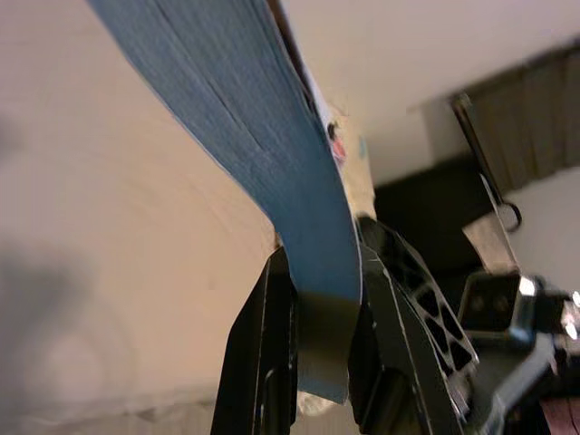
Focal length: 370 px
depth at pixel x=104, y=402 (mm): 416
range to pixel x=62, y=374 (mm): 383
pixel x=318, y=275 to pixel x=49, y=363 dist (mm): 415
